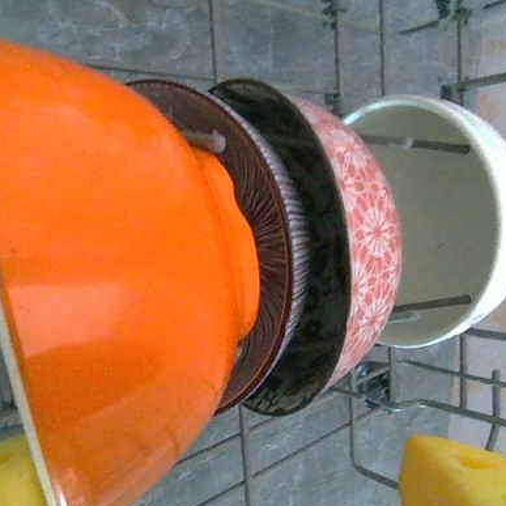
If the bright orange bowl at column 114, row 236 slid sideways at a constant speed, which way, right or left, would get it out of the photo sooner? Answer: left
For someone standing in front of the camera and facing it, is the white bowl at column 456, row 187 to their left or right? Answer: left
The white bowl at column 456, row 187 should sit in the middle of the final image. Trimming is not allowed, only adding canvas: which side, left or right? Answer: right
